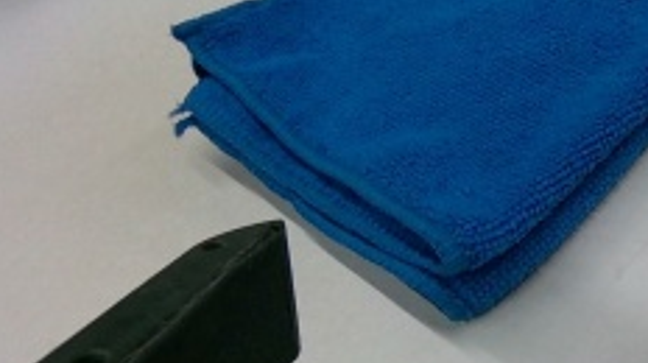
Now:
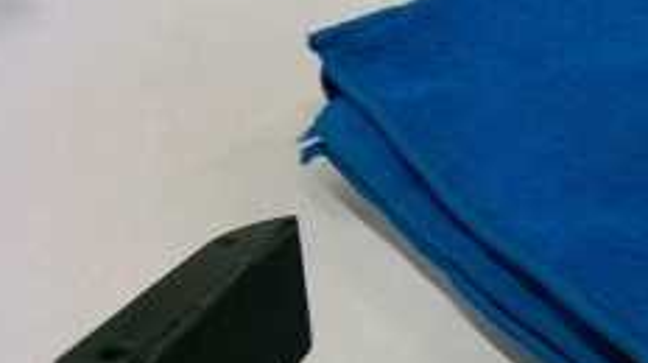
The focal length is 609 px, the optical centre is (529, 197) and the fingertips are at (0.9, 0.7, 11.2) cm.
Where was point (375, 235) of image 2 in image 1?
[246, 190]
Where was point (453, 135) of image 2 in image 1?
[302, 94]
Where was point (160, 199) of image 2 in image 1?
[71, 192]
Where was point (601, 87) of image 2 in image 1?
[428, 39]
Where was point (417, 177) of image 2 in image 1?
[267, 129]
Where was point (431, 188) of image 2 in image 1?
[277, 136]
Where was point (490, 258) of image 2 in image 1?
[322, 182]
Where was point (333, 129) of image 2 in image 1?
[198, 102]
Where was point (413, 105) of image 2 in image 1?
[266, 73]
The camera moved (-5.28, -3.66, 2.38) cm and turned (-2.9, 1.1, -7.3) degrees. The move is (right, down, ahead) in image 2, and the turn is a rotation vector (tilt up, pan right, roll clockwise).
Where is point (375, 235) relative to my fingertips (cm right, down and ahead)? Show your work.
Same point in image 1: (246, 190)
Lens distortion: small
Without the rotation = (246, 190) rotated by (2.9, -1.1, 7.3) degrees = (236, 122)
Disparity in x = 236 - 375 = -139 px
Pixels from centre = 236 - 529 = -293 px
Depth = (focal length × move right - pixels from centre × move ahead) / disparity = (609 × (-5.28) - (-293) × 2.38) / (-139) = (-3215.52 - (-697.34)) / (-139) = -2518.18 / (-139) = 18.1 cm
Right of the camera = (x - centre x) × depth / focal length = (375 - 529) × 18.1 / 609 = -4.6 cm
Down from the camera = (y - centre y) × depth / focal length = (235 - 197) × 18.1 / 609 = 1.1 cm
From the fingertips = (right, down, depth) - fingertips = (-4.6, 1.1, 18.1) - (0.9, 0.7, 11.2) = (-5.5, 0.4, 6.9) cm
Is that point where the fingertips would close? no
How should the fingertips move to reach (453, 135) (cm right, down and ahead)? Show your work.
Same point in image 1: (302, 94)
Lens distortion: small
Without the rotation = (302, 94) rotated by (2.9, -1.1, 7.3) degrees = (303, 32)
Disparity in x = 303 - 453 = -150 px
Pixels from centre = 303 - 529 = -226 px
Depth = (focal length × move right - pixels from centre × move ahead) / disparity = (609 × (-5.28) - (-226) × 2.38) / (-150) = (-3215.52 - (-537.88)) / (-150) = -2677.64 / (-150) = 17.9 cm
Right of the camera = (x - centre x) × depth / focal length = (453 - 529) × 17.9 / 609 = -2.2 cm
Down from the camera = (y - centre y) × depth / focal length = (135 - 197) × 17.9 / 609 = -1.8 cm
From the fingertips = (right, down, depth) - fingertips = (-2.2, -1.8, 17.9) - (0.9, 0.7, 11.2) = (-3.1, -2.5, 6.7) cm
Is that point where the fingertips would close? no
